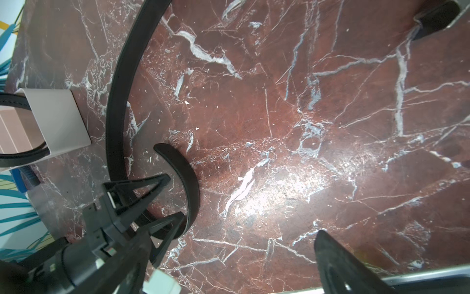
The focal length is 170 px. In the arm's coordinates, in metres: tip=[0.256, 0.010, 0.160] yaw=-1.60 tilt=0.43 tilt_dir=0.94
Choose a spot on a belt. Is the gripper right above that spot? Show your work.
Belt: pixel (119, 89)
Going straight down, the gripper lands at: (269, 158)
Gap right in the image ≈ -0.260 m
Gap up in the image ≈ 0.093 m
Image right, in the arm's axes = (cos(yaw), sin(yaw)) = (cos(-1.60), sin(-1.60)) = (-0.029, -1.000)
Image up, in the arm's axes = (-sin(yaw), cos(yaw)) = (1.000, -0.029)
Move = gap right × image right + gap up × image up = -0.260 × (-0.029, -1.000) + 0.093 × (1.000, -0.029) = (0.101, 0.257) m
New position = tip + move = (0.256, 0.010) + (0.101, 0.257) = (0.357, 0.267) m
Distance to move = √(0.101² + 0.257²) = 0.276 m
Lined up (within 0.02 m)? 0.276 ≥ 0.02, so no
